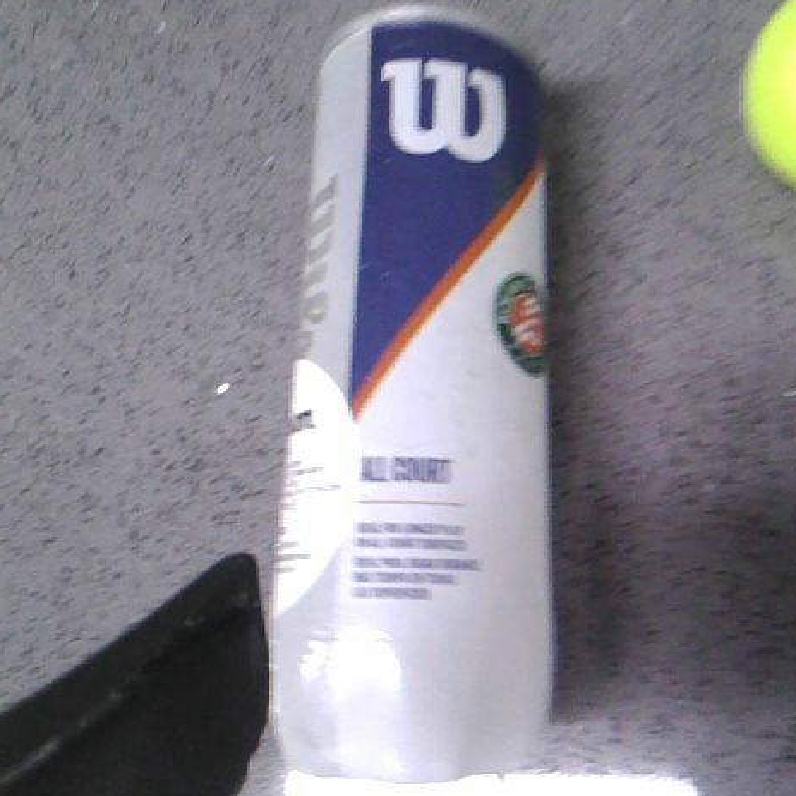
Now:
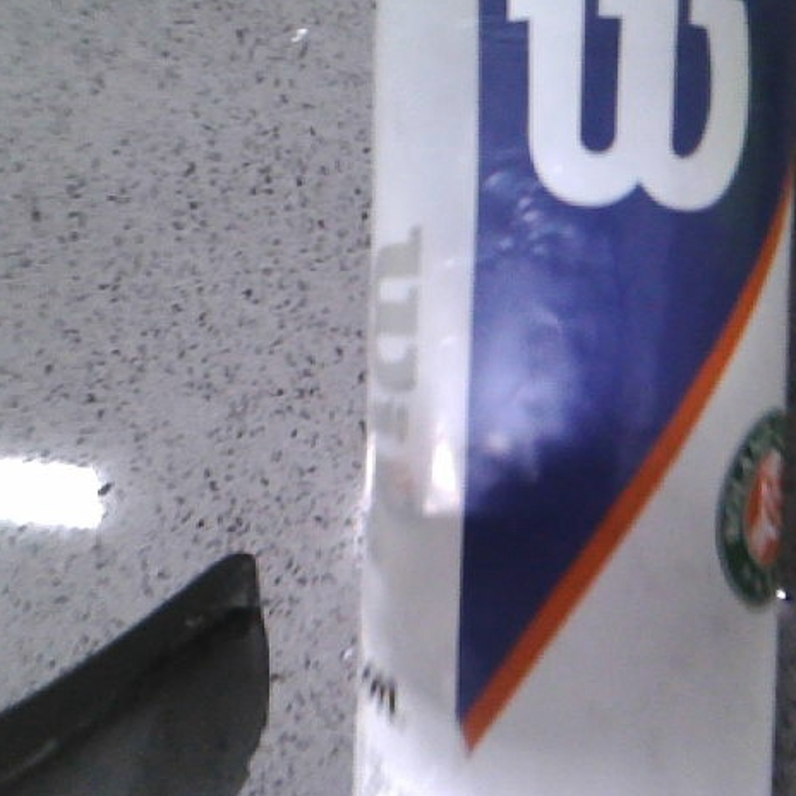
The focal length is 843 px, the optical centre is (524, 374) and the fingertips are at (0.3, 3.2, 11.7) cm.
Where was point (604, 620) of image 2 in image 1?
[429, 345]
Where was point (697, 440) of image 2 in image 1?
[479, 264]
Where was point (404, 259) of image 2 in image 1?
[327, 194]
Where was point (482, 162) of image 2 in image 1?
[367, 138]
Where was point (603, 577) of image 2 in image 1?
[427, 324]
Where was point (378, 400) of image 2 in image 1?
[308, 275]
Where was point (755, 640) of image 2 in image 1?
[522, 385]
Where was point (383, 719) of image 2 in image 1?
[302, 432]
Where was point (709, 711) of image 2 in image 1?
[492, 406]
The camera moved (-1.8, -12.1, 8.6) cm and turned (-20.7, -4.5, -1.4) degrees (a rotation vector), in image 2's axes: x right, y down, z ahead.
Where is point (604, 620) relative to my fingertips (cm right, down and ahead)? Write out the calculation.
In image 1: (429, 345)
Lens distortion: small
Without the rotation = (429, 345) rotated by (20.7, 4.5, 1.4) degrees = (496, 21)
Disparity in y = 21 − 620 = -599 px
Pixels from centre = 21 − 374 = -353 px
Depth = (focal length × move down − pixels from centre × move ahead) ÷ disparity = (843 × (-12.1) − (-353) × 8.6) ÷ (-599) = (-10200.3 − (-3035.8)) ÷ (-599) = -7164.5 ÷ (-599) = 12.0 cm
Right of the camera = (x − centre x) × depth ÷ focal length = (604 − 524) × 12.0 ÷ 843 = 1.1 cm
Down from the camera = (y − centre y) × depth ÷ focal length = (620 − 374) × 12.0 ÷ 843 = 3.5 cm
Offset = (right, down, depth) − fingertips = (1.1, 3.5, 12.0) − (0.3, 3.2, 11.7) = (0.8, 0.3, 0.3) cm
Between the fingers? yes
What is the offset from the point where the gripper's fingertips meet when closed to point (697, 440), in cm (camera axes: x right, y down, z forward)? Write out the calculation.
In image 1: (479, 264)
Lens distortion: small
Without the rotation = (479, 264) rotated by (20.7, 4.5, 1.4) degrees = (552, -77)
Disparity in y = -77 − 440 = -517 px
Pixels from centre = -77 − 374 = -451 px
Depth = (focal length × move down − pixels from centre × move ahead) ÷ disparity = (843 × (-12.1) − (-451) × 8.6) ÷ (-517) = (-10200.3 − (-3878.6)) ÷ (-517) = -6321.7 ÷ (-517) = 12.2 cm
Right of the camera = (x − centre x) × depth ÷ focal length = (697 − 524) × 12.2 ÷ 843 = 2.5 cm
Down from the camera = (y − centre y) × depth ÷ focal length = (440 − 374) × 12.2 ÷ 843 = 1.0 cm
Offset = (right, down, depth) − fingertips = (2.5, 1.0, 12.2) − (0.3, 3.2, 11.7) = (2.2, -2.2, 0.5) cm
Between the fingers? no
